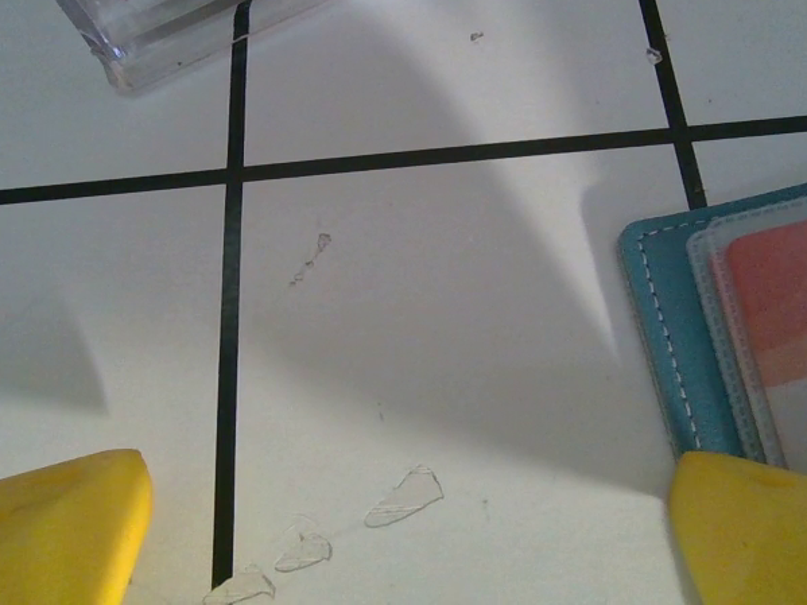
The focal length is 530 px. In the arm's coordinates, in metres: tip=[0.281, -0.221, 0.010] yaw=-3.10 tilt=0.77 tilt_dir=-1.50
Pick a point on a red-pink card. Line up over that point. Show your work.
Red-pink card: at (783, 309)
Spot straight below the gripper: (411, 477)
Gap right in the image ≈ 0.067 m
Gap up in the image ≈ 0.028 m
Image right, in the arm's axes = (cos(yaw), sin(yaw)) = (cos(-3.10), sin(-3.10)) = (-0.999, -0.042)
Image up, in the arm's axes = (-sin(yaw), cos(yaw)) = (0.042, -0.999)
Move = gap right × image right + gap up × image up = 0.067 × (-0.999, -0.042) + 0.028 × (0.042, -0.999) = (-0.066, -0.031) m
New position = tip + move = (0.281, -0.221) + (-0.066, -0.031) = (0.215, -0.252) m
Length of the move = √((-0.066)² + (-0.031)²) = 0.073 m
Already lined up (within 0.02 m)? 0.073 ≥ 0.02, so no
